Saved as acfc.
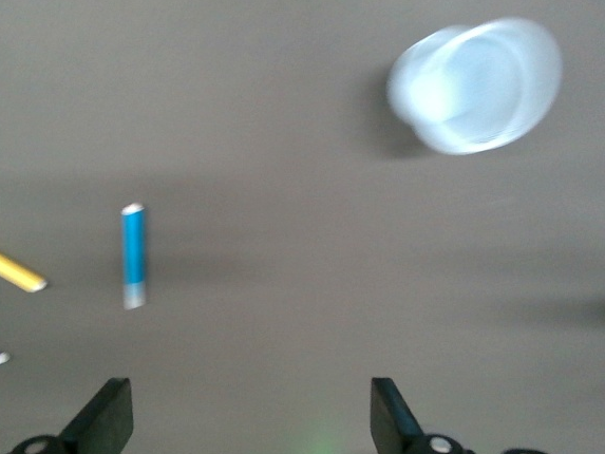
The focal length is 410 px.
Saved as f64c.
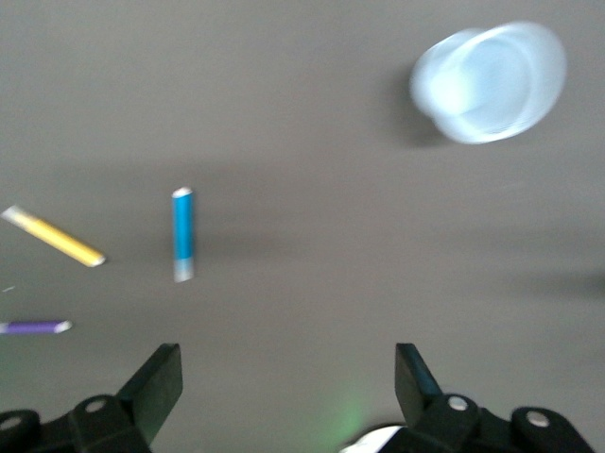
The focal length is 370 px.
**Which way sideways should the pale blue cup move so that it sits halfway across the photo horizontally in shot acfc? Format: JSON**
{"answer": "left"}

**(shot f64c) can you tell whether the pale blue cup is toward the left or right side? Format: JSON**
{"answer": "right"}

